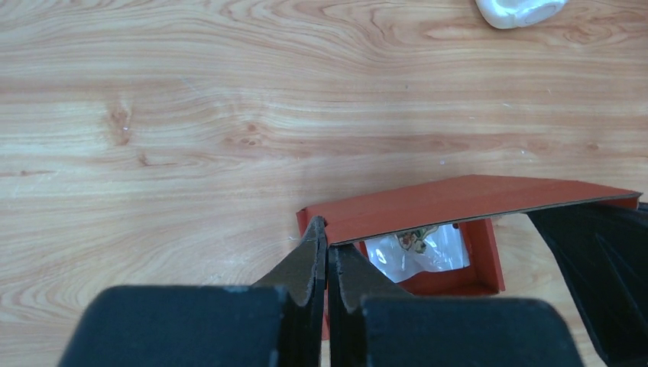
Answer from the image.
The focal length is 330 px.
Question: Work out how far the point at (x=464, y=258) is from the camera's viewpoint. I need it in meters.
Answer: 0.234 m

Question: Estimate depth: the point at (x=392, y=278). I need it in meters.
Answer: 0.228 m

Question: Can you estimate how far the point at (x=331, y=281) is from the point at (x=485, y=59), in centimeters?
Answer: 25.8 cm

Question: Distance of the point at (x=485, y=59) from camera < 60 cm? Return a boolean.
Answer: True

